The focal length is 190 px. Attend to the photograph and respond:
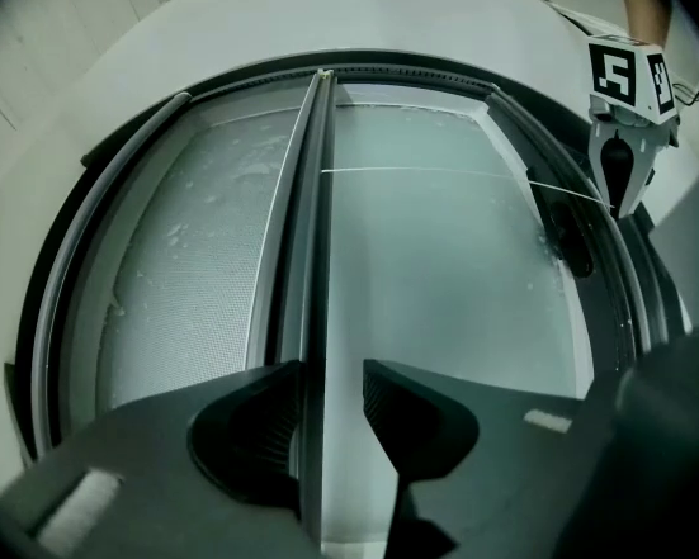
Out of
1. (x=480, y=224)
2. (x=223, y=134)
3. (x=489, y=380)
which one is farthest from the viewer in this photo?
(x=223, y=134)

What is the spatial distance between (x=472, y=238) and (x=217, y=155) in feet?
1.65

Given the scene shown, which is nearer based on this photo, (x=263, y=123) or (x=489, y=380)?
(x=489, y=380)

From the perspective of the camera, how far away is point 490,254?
0.746 ft

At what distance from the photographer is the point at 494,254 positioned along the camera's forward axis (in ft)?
0.75

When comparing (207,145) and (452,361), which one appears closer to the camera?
(452,361)

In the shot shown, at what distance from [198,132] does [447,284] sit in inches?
28.01

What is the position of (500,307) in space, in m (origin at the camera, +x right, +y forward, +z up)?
(0.184, 0.203, -0.035)

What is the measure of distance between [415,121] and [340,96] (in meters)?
0.19

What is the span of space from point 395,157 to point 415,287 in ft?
0.75

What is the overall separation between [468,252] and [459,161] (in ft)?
0.66

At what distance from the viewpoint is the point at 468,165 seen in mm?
292

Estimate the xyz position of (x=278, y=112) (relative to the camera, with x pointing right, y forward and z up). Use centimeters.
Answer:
(-17.3, 36.9, 43.1)

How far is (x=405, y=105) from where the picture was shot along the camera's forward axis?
365 millimetres

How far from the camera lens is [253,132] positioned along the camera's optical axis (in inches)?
13.17

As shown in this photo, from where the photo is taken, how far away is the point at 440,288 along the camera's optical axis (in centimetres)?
21.0

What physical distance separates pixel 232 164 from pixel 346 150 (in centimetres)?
22.1

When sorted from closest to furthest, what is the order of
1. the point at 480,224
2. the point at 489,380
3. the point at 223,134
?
the point at 489,380
the point at 480,224
the point at 223,134

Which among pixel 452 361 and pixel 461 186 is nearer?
pixel 452 361

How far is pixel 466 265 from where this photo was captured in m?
0.22

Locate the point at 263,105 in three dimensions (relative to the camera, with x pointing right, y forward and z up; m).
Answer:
(-0.220, 0.365, 0.464)

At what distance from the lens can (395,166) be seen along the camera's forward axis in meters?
0.28

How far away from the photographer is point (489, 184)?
276mm
